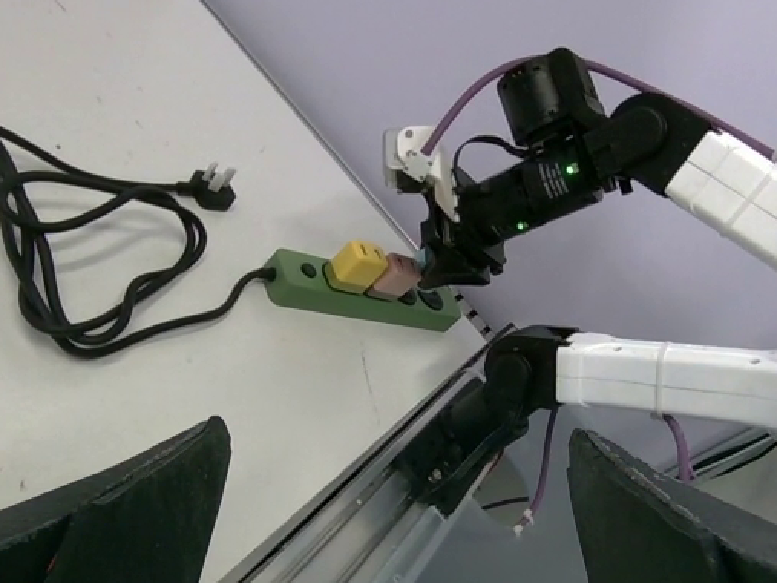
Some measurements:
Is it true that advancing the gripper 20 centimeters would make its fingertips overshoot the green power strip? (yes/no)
no
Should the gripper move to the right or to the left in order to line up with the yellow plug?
left
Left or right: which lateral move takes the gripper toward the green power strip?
left
